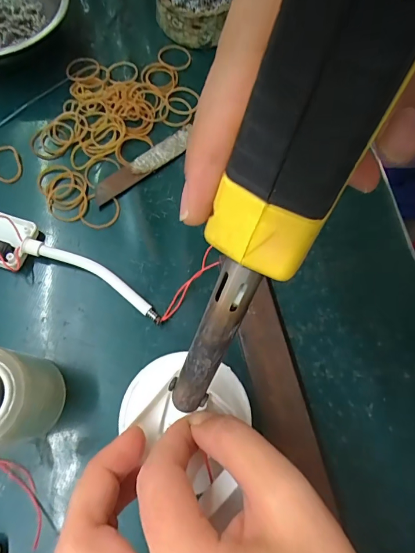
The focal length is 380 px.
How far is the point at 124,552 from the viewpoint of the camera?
138 mm

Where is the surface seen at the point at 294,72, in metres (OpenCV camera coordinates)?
(0.017, -0.039, 0.071)

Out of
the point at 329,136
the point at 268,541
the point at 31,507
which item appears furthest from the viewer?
the point at 31,507

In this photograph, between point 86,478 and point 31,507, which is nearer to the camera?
point 86,478

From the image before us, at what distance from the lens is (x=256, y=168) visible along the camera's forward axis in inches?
3.30

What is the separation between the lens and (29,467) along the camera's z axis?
251mm

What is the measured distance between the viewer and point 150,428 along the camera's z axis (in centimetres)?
19.1

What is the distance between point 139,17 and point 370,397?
0.41m

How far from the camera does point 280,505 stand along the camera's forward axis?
0.444 feet

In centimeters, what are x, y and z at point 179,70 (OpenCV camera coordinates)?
(-2.6, -19.4, 35.0)

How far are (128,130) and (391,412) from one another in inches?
11.74

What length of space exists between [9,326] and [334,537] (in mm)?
237

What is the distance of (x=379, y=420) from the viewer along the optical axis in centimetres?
26.1

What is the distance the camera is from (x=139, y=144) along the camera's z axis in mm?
324

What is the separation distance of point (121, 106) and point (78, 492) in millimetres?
291

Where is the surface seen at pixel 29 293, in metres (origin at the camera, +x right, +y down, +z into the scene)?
(-0.129, 0.011, 0.283)

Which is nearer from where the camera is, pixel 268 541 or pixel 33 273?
pixel 268 541

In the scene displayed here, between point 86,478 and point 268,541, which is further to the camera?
point 86,478

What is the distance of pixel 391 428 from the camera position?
0.26 m

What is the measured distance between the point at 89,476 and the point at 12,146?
274mm

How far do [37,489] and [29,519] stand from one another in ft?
0.05

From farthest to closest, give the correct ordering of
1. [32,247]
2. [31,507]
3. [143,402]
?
[32,247] → [31,507] → [143,402]

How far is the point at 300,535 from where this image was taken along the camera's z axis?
130 mm
